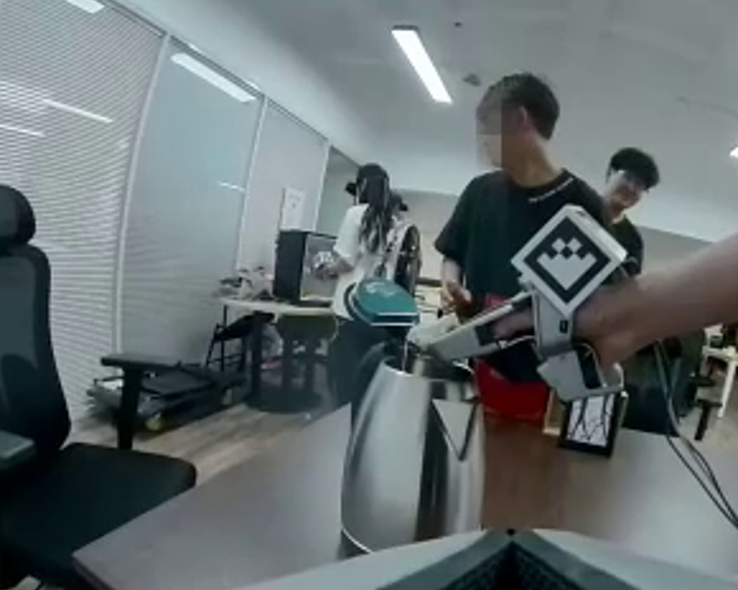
Query: Quick check: how far is the surface at x=321, y=219 from the kettle at x=410, y=456?
Result: about 424 centimetres
Query: Quick check: how far is the surface at x=489, y=428 from the surface at x=441, y=448?
Result: about 48 centimetres
Query: Quick check: how far is the surface at x=708, y=456 from the surface at x=227, y=418?
Result: about 265 centimetres
